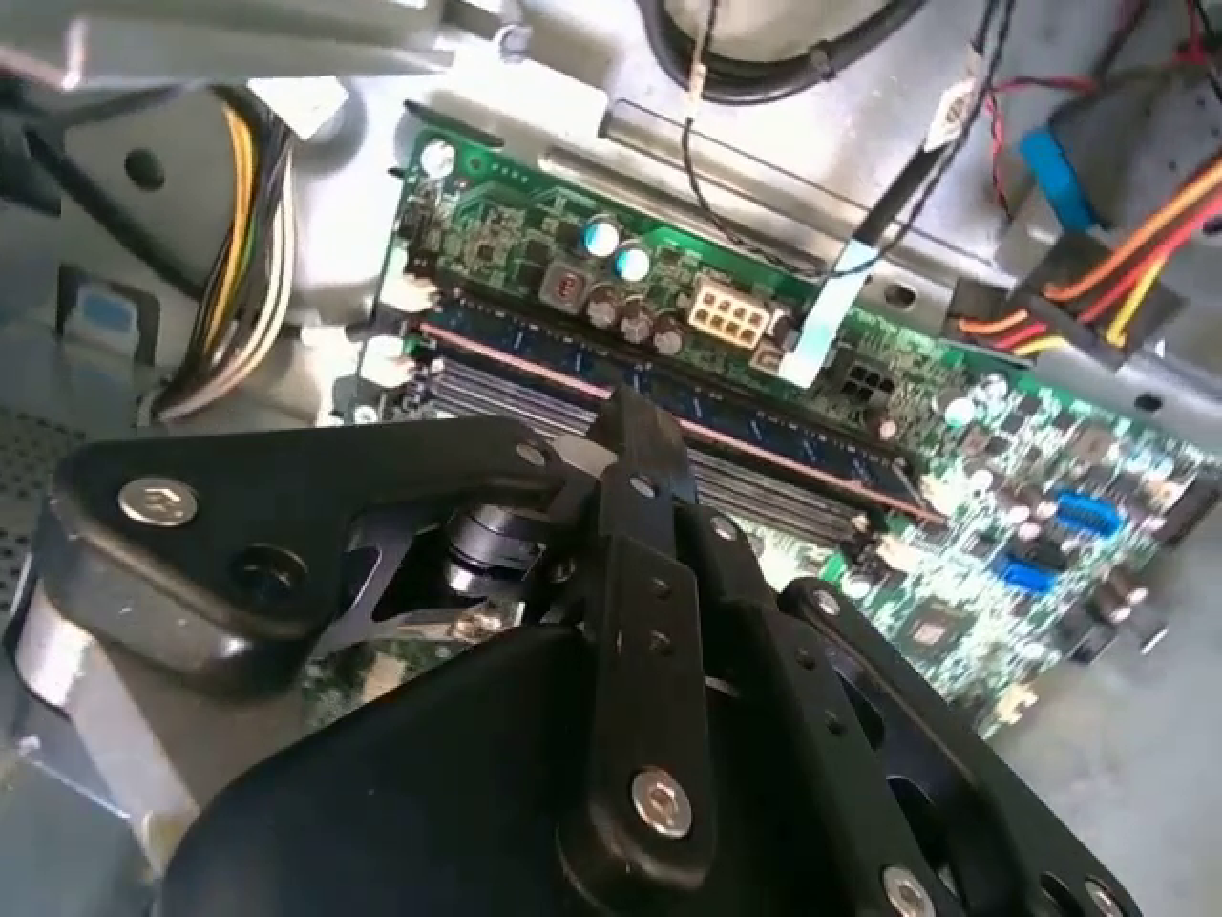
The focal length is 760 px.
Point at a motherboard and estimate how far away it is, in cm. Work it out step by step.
Location: (990, 514)
Edge pixels: (387, 266), (1164, 624)
Size in the image = sqrt((1164 - 387)^2 + (624 - 266)^2) = 856 px
True size: about 24.7 cm
Depth = focal length * true size / size in the image = 760 * 24.7 / 856 = 21.9 cm
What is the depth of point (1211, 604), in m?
0.214
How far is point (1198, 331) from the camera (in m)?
0.133
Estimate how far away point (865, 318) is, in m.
0.198
